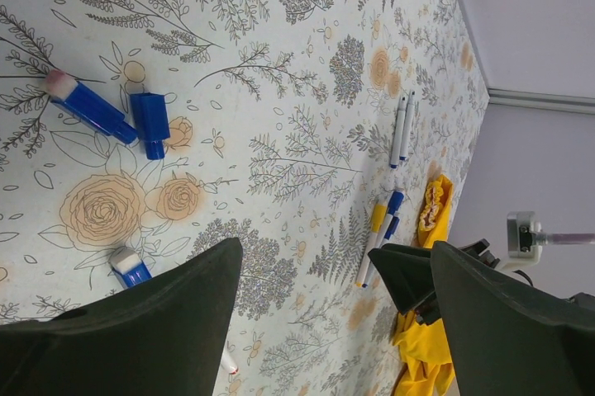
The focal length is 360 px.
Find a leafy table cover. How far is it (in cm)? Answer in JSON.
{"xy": [281, 74], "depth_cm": 25.8}
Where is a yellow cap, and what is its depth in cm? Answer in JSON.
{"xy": [381, 209], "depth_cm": 44.4}
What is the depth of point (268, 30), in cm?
23.8
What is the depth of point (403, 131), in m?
0.453
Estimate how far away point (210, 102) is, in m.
0.215
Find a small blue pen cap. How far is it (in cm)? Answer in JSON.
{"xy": [147, 103], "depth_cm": 17.2}
